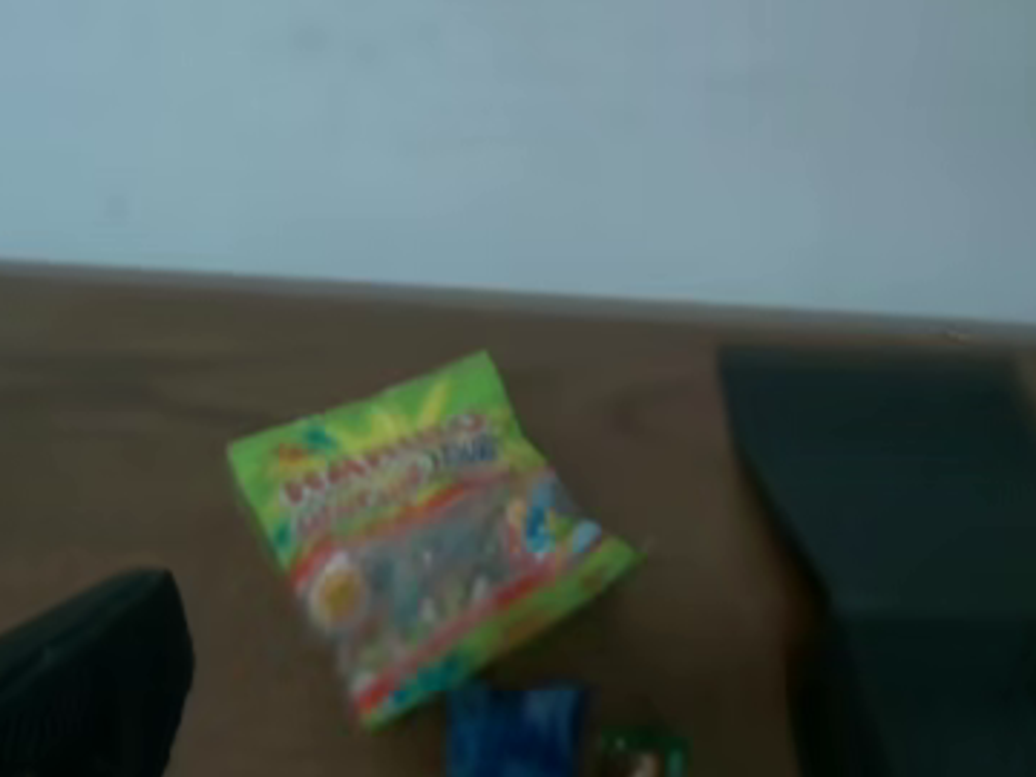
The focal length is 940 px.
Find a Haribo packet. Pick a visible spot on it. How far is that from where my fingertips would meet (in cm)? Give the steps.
Where the fingertips would meet: pixel (599, 620), depth ≈ 9.5 cm
Haribo packet: pixel (438, 548), depth ≈ 42.8 cm
Ahead = object depth − fingertip depth = 42.8 − 9.5 = 33.3 cm
Right of the fingertips ≈ -7.7 cm
Down from the fingertips ≈ 8.5 cm
Total distance = √(ahead² + right² + down²) = √(33.3² + (-7.7)² + 8.5²) = 35.2 cm
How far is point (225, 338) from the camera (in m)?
0.548
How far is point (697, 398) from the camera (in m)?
0.555
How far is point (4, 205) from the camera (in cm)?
57.4
